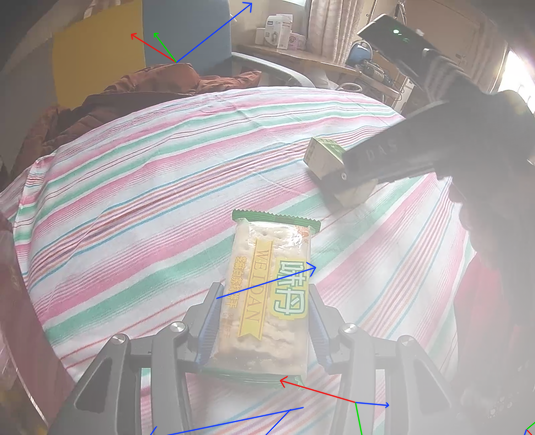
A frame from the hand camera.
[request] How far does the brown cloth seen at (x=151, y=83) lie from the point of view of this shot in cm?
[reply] 30.1
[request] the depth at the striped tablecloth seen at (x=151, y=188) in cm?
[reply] 16.0
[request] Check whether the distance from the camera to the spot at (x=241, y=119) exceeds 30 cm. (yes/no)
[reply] No.
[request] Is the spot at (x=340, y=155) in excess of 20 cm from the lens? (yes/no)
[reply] No.
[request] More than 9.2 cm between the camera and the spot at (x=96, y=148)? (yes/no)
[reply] Yes.
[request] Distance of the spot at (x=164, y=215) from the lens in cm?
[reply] 14.8
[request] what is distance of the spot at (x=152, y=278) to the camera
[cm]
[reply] 11.9
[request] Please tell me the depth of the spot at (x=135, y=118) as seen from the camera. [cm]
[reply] 22.9
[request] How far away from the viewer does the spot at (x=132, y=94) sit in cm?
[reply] 27.5
